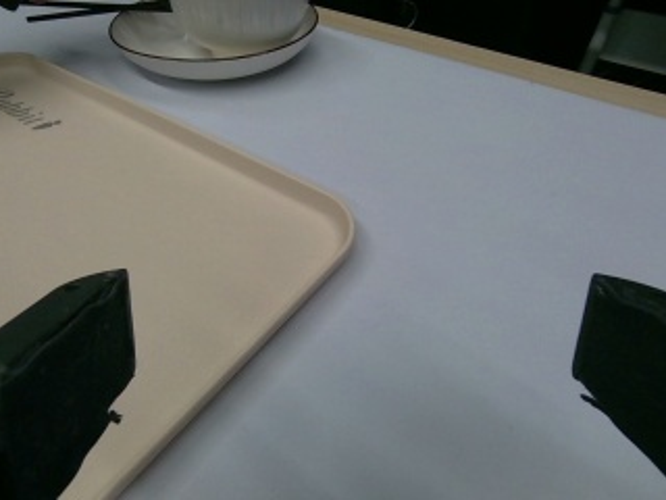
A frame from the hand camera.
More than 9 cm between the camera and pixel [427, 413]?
yes
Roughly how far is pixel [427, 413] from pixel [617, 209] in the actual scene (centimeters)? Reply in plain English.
Just about 17.9 cm.
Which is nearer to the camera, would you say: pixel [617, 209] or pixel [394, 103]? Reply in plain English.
Closer: pixel [617, 209]
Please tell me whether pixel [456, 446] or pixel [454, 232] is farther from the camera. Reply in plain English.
Pixel [454, 232] is deeper.
